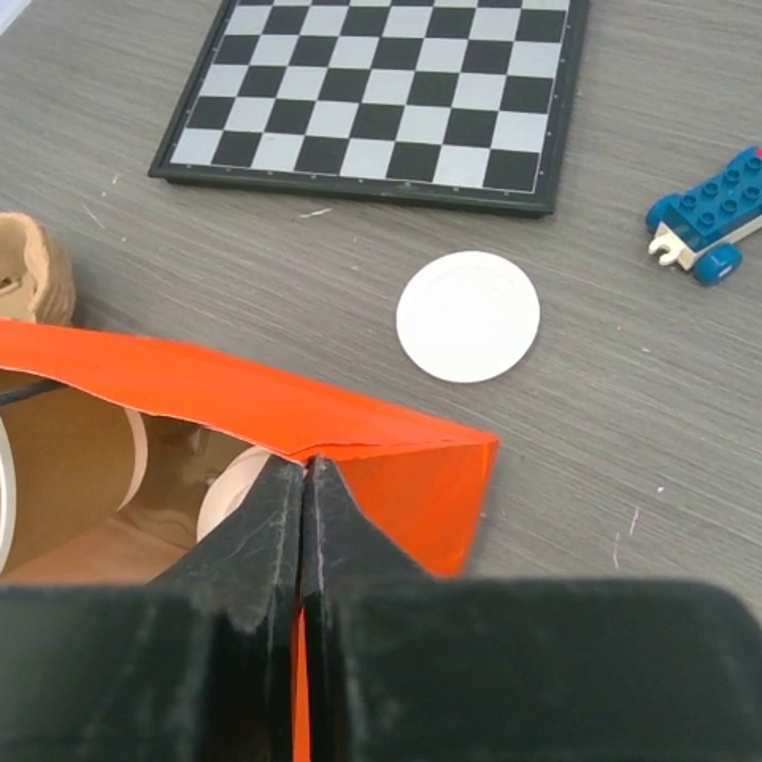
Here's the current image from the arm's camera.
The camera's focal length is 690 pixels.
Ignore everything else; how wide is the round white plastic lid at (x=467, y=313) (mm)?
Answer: 92 millimeters
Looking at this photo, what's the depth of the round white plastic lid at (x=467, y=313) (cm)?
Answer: 46.0 centimeters
